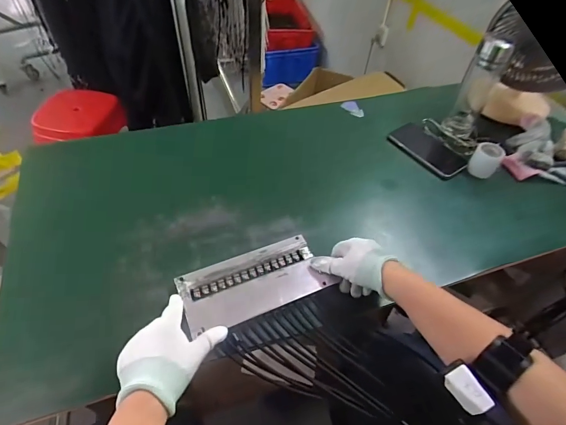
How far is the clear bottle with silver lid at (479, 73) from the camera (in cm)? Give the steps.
Edge pixels: (501, 39), (465, 111)
True size ≈ 16.5 cm
Size in the image = sqrt((501 - 465)^2 + (111 - 39)^2) = 80 px
Focal length ≈ 350 px
Distance from the camera = focal length * true size / size in the image = 350 * 16.5 / 80 = 72.2 cm
